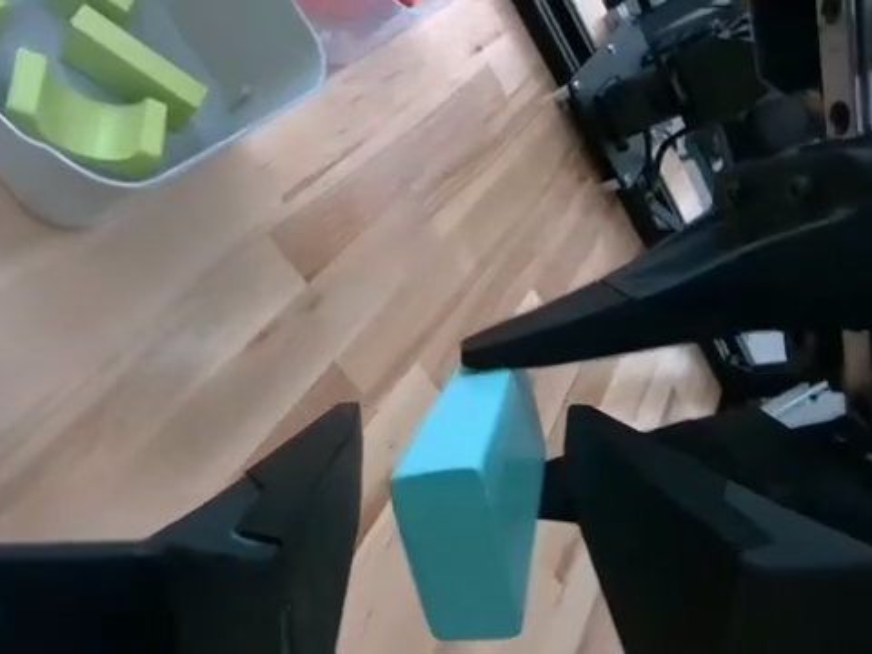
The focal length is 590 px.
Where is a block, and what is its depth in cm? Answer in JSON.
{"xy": [113, 57], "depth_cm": 26.1}
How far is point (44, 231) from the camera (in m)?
0.261
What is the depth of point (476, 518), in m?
0.095
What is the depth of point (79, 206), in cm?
23.7
